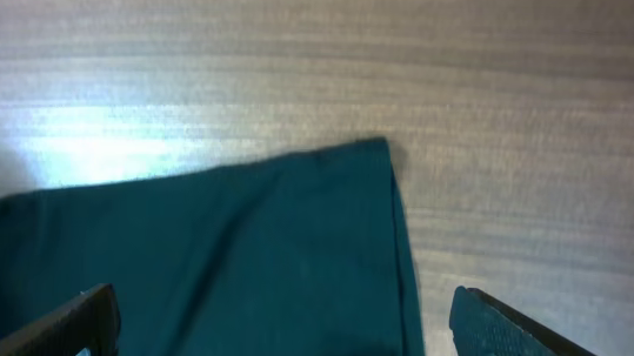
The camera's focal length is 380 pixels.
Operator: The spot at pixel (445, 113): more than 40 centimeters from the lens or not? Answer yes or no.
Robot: no
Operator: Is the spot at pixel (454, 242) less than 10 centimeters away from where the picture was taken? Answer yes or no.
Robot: no
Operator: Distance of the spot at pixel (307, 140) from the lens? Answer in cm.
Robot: It's roughly 27.5 centimeters from the lens.
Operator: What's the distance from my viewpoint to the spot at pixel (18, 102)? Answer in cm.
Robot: 31.2 centimeters from the camera.
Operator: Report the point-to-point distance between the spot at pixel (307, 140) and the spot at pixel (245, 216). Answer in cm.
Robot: approx 7.1 centimeters
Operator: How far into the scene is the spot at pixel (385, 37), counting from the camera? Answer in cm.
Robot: Approximately 27.5 centimeters.
